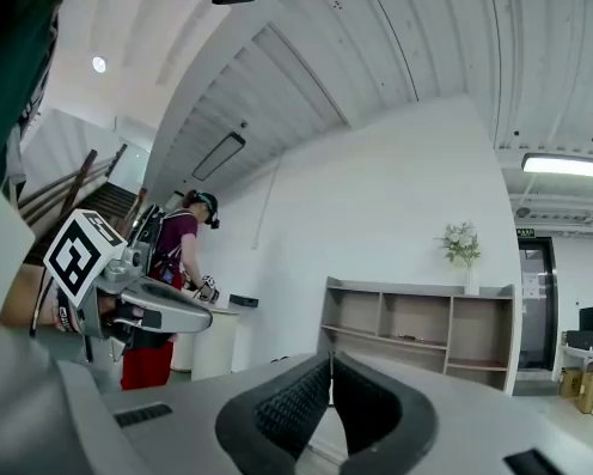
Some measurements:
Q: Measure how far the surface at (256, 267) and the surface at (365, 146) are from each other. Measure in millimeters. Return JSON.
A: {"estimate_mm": 1682}
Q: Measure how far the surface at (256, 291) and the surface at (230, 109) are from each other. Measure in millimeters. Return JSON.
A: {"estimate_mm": 2354}
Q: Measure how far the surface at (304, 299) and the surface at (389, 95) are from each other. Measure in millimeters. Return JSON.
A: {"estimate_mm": 2178}
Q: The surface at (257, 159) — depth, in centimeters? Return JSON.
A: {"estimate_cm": 305.3}
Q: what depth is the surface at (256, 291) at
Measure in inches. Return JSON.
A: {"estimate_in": 73.1}
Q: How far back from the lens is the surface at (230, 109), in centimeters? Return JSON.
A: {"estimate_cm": 220.0}
